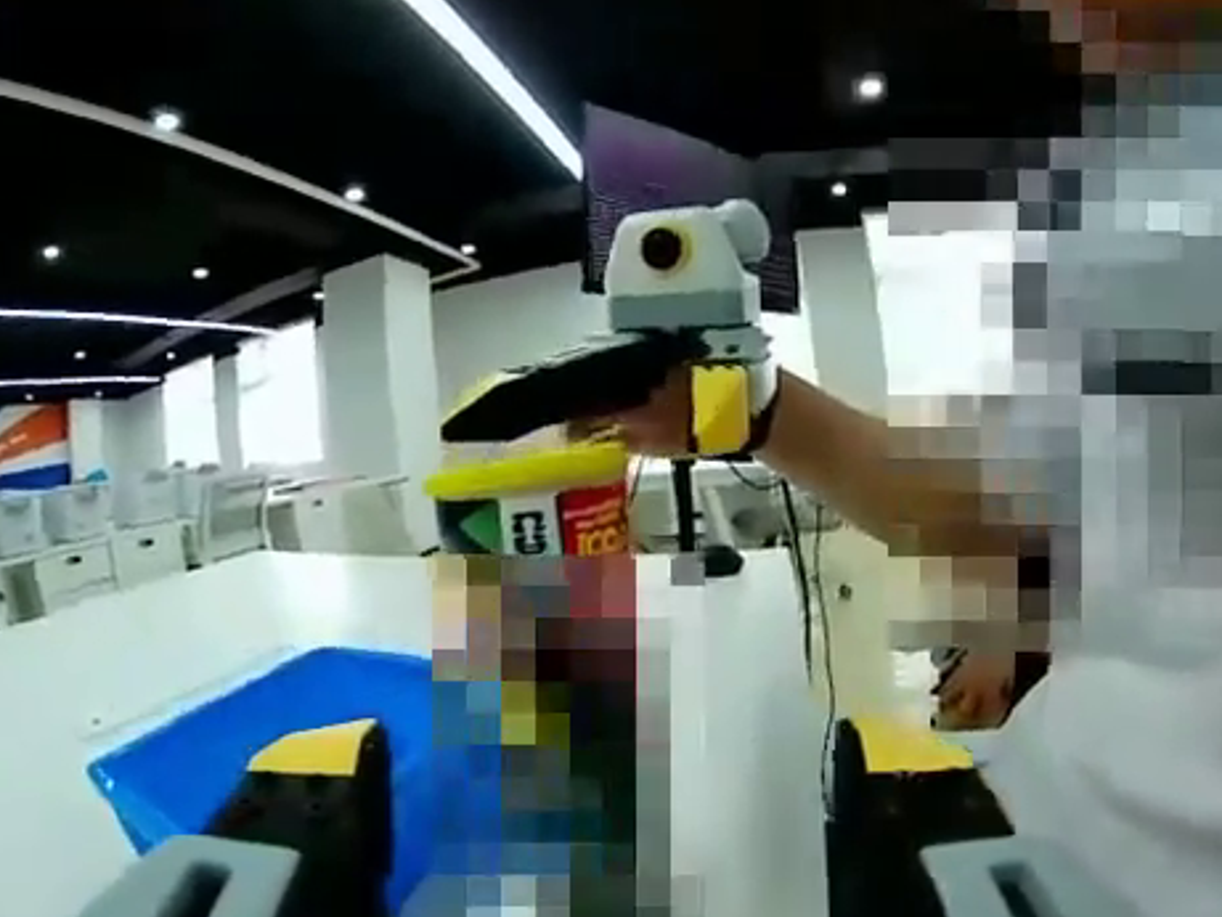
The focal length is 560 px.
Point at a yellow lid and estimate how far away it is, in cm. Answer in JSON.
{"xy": [581, 465], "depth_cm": 16.2}
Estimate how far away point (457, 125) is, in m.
2.830
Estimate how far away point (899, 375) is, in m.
4.048
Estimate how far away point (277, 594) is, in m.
0.775
